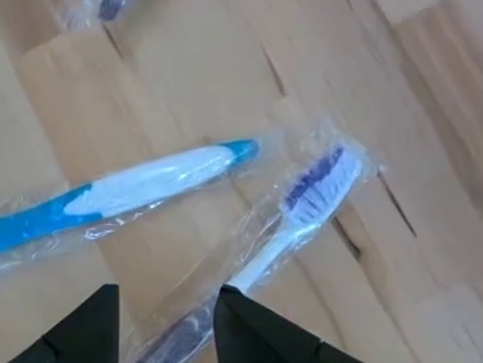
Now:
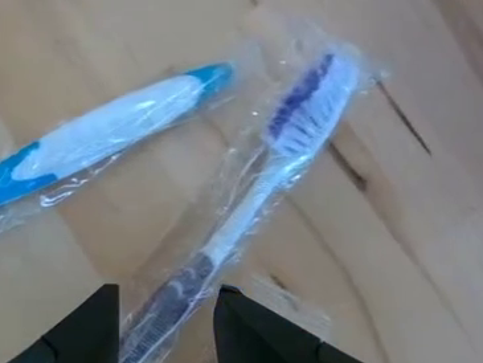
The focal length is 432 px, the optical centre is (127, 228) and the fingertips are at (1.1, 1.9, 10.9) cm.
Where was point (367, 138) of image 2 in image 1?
[366, 217]
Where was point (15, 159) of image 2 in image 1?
[69, 196]
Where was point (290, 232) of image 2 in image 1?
[294, 286]
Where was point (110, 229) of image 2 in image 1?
[141, 266]
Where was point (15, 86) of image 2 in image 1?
[74, 136]
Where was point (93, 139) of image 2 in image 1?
[137, 189]
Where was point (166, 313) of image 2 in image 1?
[182, 343]
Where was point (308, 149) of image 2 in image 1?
[316, 220]
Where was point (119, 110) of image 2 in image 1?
[162, 167]
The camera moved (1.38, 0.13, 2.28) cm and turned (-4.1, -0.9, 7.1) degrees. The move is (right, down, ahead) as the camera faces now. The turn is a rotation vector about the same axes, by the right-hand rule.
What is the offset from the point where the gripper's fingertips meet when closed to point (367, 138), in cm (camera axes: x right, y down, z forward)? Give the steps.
Match in image 1: (366, 217)
Lens distortion: small
Without the rotation = (366, 217) rotated by (4.1, 0.9, -7.1) degrees = (371, 155)
Disparity in y = 155 − 138 = 17 px
Pixels from centre = 155 − 228 = -73 px
Depth = (focal length × move down − pixels from centre × move ahead) / disparity = (432 × 0.13 − (-73) × 2.28) / 17 = (56.16 − (-166.44)) / 17 = 222.6 / 17 = 13.1 cm
Right of the camera = (x − centre x) × depth / focal length = (367 − 127) × 13.1 / 432 = 7.3 cm
Down from the camera = (y − centre y) × depth / focal length = (138 − 228) × 13.1 / 432 = -2.7 cm
From the fingertips = (right, down, depth) − fingertips = (7.3, -2.7, 13.1) − (1.1, 1.9, 10.9) = (6.2, -4.6, 2.2) cm
Between the fingers? no
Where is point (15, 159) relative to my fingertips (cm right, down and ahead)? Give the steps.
Match in image 1: (69, 196)
Lens distortion: small
Without the rotation = (69, 196) rotated by (4.1, 0.9, -7.1) degrees = (70, 172)
Disparity in x = 70 − 15 = 55 px
Pixels from centre = 70 − 127 = -57 px
Depth = (focal length × move right − pixels from centre × move ahead) / disparity = (432 × 1.38 − (-57) × 2.28) / 55 = (596.16 − (-129.96)) / 55 = 726.12 / 55 = 13.2 cm
Right of the camera = (x − centre x) × depth / focal length = (15 − 127) × 13.2 / 432 = -3.4 cm
Down from the camera = (y − centre y) × depth / focal length = (159 − 228) × 13.2 / 432 = -2.1 cm
From the fingertips = (right, down, depth) − fingertips = (-3.4, -2.1, 13.2) − (1.1, 1.9, 10.9) = (-4.5, -4.0, 2.3) cm
Between the fingers? no
